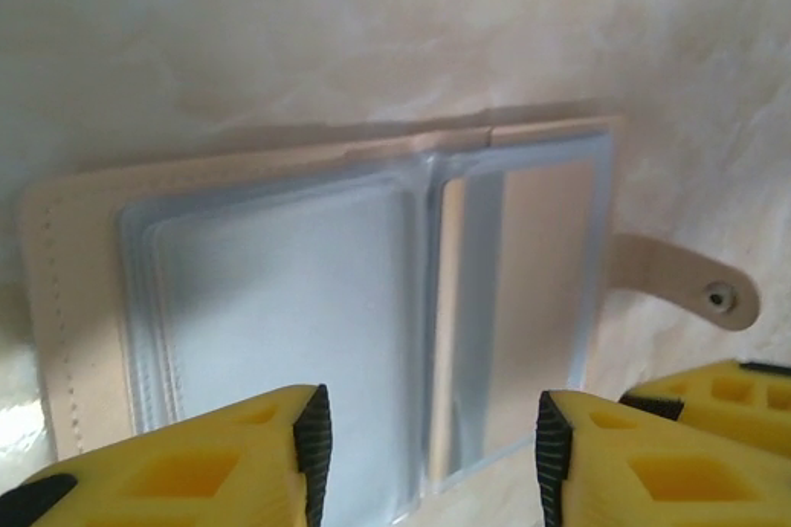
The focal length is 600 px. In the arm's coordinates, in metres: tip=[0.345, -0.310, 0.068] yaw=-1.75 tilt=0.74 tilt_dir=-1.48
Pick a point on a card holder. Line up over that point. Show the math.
Card holder: pixel (364, 269)
Where the gripper would land: (280, 306)
Offset right in the image ≈ 0.022 m
Offset up in the image ≈ 0.004 m
Image right, in the arm's axes = (cos(yaw), sin(yaw)) = (cos(-1.75), sin(-1.75)) = (-0.178, -0.984)
Image up, in the arm's axes = (-sin(yaw), cos(yaw)) = (0.984, -0.178)
Move = offset right * image right + offset up * image up = 0.022 * (-0.178, -0.984) + 0.004 * (0.984, -0.178) = (0.000, -0.022) m
Goal = tip + move = (0.345, -0.310) + (0.000, -0.022) = (0.345, -0.332) m
Length of the move = sqrt(0.000^2 + (-0.022)^2) = 0.022 m
Already lined up (within 0.02 m)? 0.022 >= 0.02, so no
